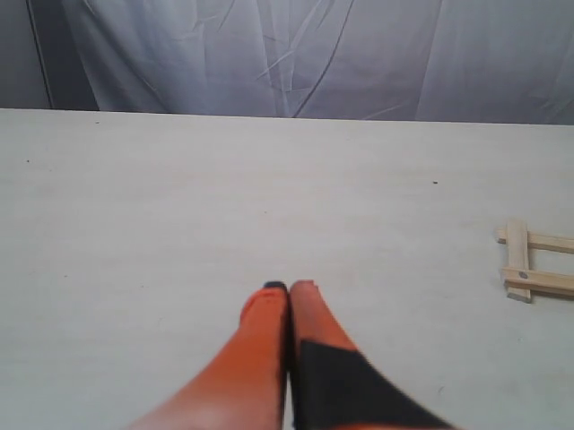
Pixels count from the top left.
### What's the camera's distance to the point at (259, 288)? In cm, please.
36.7 centimeters from the camera.

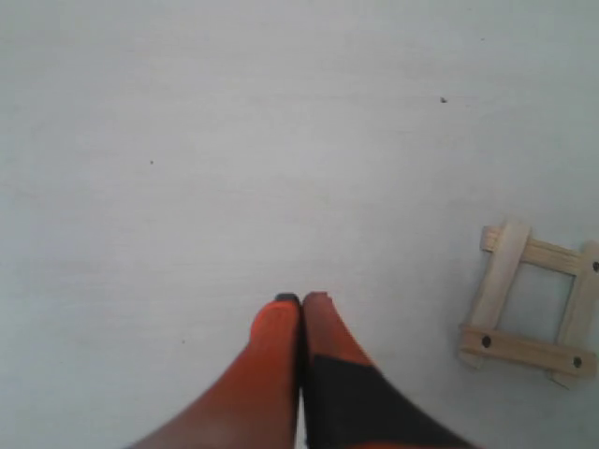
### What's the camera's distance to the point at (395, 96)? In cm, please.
35.7 centimeters from the camera.

